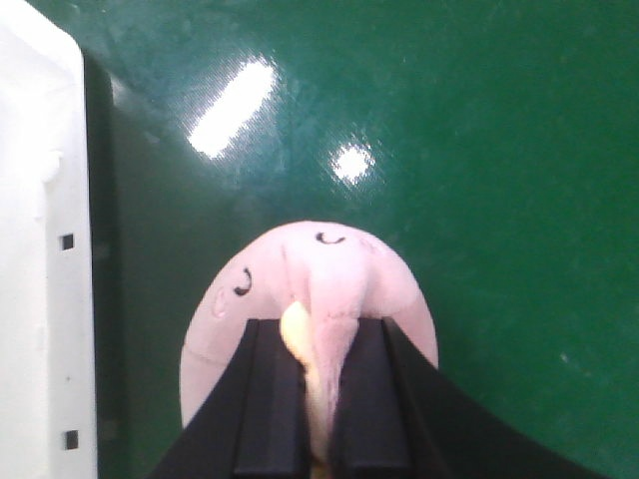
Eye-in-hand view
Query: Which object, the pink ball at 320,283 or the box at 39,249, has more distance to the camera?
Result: The box is further.
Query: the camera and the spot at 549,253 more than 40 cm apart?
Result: No
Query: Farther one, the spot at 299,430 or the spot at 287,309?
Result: Farther: the spot at 287,309
